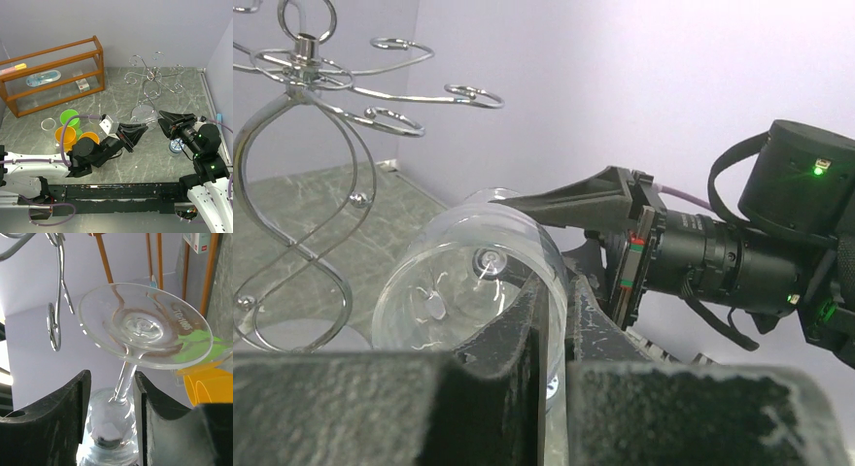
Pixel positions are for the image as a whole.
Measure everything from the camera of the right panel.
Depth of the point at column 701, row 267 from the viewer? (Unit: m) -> 0.248 meters.
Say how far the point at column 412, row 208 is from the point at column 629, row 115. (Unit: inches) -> 16.2 inches.
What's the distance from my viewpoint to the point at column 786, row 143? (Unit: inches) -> 8.4 inches.
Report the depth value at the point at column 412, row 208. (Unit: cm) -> 76.3 centimeters.
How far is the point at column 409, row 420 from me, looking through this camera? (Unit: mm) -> 32 millimeters.
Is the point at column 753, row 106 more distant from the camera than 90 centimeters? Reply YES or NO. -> NO.
